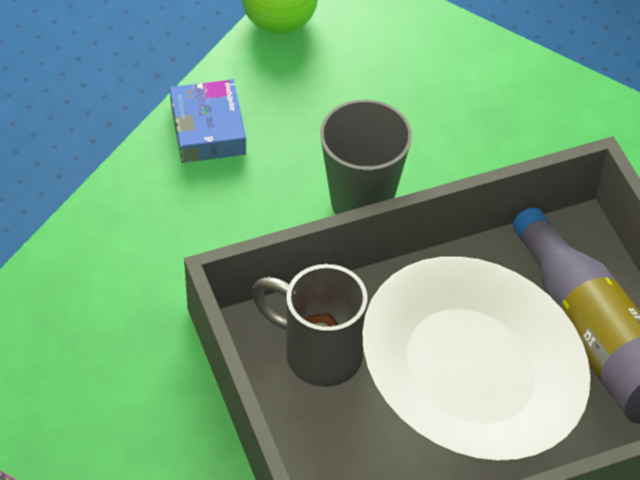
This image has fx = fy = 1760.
Input: how much deeper in the frame is the spot at pixel column 233, row 6 than the bottle at column 589, row 308
Output: around 1.19 m
Input: Give the depth of the plate at column 476, row 358 relative to the camera.
Output: around 1.44 m
Input: Given 3 m, is the mug at column 309, row 342 nearer the camera than that? (Y/N)
Output: Y
Input: Please verify whether the lens is less than 0.89 m from the box at column 208, row 121. (Y/N)
Output: N
